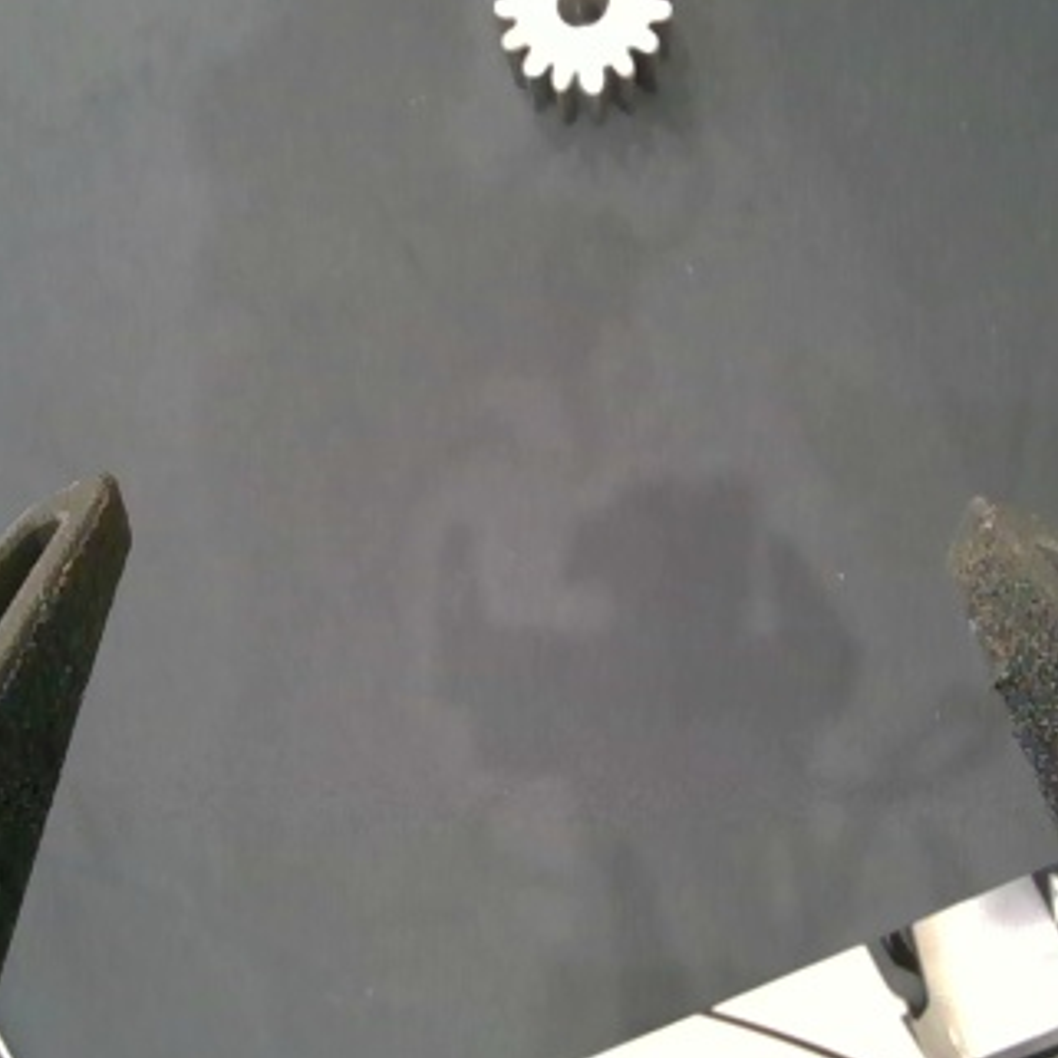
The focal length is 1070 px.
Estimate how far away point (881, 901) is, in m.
0.351
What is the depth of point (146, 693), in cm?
38.4
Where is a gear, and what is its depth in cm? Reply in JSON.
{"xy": [588, 11], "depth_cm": 32.1}
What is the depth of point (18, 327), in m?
0.376
